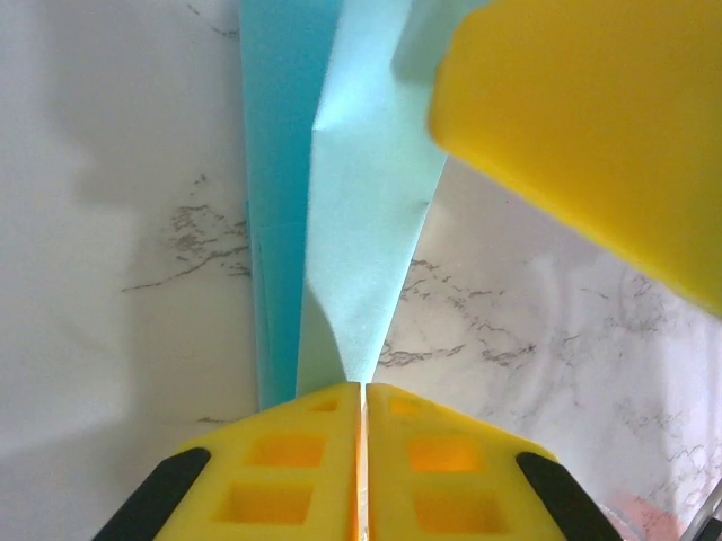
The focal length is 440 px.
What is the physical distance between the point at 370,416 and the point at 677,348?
25.5 centimetres

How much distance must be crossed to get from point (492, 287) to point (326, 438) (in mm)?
81

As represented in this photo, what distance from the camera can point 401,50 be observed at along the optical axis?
0.272 ft

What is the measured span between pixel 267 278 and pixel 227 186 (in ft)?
0.060

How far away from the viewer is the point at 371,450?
64 millimetres

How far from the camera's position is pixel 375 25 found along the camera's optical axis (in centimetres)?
7.9

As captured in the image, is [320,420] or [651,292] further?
[651,292]

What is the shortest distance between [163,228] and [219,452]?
1.46 inches

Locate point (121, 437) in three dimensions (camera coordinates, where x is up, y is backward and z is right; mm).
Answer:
(-29, -74, -40)

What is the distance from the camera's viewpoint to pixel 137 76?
6.8 cm

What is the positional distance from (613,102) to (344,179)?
0.051 m

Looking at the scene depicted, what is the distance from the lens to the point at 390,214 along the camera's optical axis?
0.091 metres

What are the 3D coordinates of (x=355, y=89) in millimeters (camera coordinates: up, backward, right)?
(33, -80, -1)

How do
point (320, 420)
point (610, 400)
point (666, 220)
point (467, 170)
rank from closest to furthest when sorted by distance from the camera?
point (666, 220), point (320, 420), point (467, 170), point (610, 400)

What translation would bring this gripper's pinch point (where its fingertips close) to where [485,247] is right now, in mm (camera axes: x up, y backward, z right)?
(36, -32, 35)

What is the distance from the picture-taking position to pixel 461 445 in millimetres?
69

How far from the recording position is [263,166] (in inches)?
3.07

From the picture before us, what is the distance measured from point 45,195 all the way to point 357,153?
50 millimetres

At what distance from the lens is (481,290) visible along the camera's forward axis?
0.129 metres

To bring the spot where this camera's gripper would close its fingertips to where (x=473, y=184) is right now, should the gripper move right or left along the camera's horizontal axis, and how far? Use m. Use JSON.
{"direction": "right", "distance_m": 0.030}

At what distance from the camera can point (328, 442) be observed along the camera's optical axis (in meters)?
0.066

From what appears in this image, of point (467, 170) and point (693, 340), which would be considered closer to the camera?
point (467, 170)

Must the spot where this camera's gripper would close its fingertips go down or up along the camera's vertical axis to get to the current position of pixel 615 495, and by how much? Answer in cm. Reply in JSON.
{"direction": "down", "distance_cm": 8.7}

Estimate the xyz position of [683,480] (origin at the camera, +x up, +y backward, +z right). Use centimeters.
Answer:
(-14.6, -30.1, 22.3)

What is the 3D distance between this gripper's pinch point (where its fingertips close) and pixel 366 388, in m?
0.010

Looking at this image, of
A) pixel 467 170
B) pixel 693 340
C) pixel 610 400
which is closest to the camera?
pixel 467 170

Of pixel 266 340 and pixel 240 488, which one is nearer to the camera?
pixel 240 488
